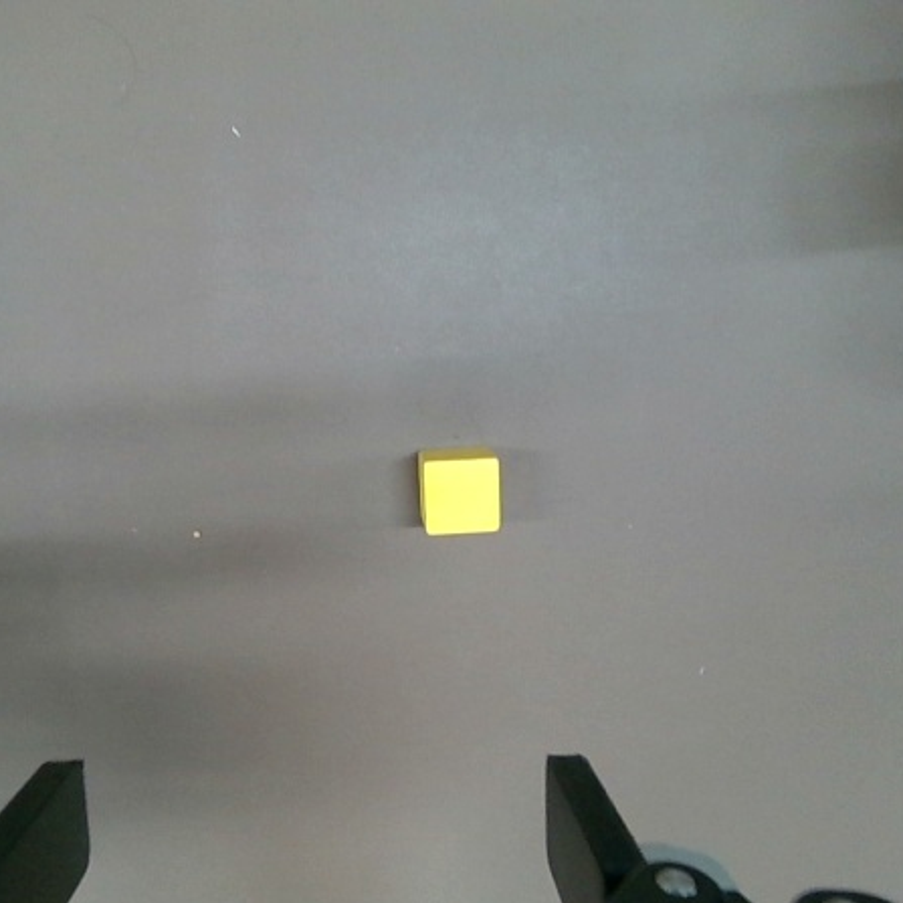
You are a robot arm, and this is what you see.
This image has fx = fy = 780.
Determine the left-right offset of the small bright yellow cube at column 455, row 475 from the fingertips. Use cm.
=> 7.1 cm to the right, more or less.
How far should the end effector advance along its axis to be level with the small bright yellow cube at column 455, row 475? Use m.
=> Roughly 0.350 m.
